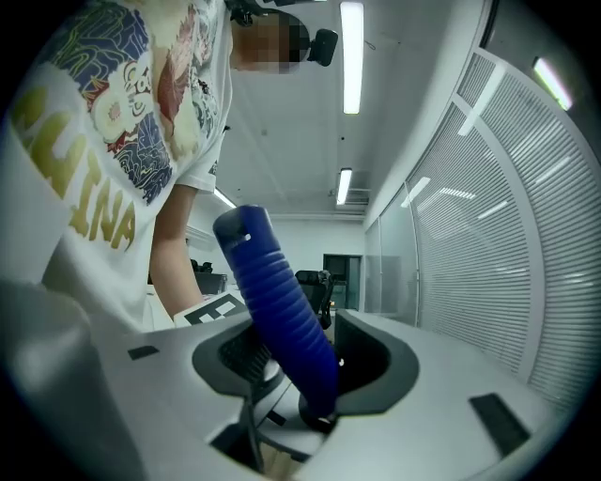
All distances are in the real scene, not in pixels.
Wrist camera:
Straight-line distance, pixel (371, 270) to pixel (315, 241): 1.83 m.
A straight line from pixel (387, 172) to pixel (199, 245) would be 5.82 m long.
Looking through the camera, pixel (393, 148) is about 2.00 m away.
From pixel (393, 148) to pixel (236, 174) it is 4.09 m.
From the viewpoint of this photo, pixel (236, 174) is 3.82 m away.
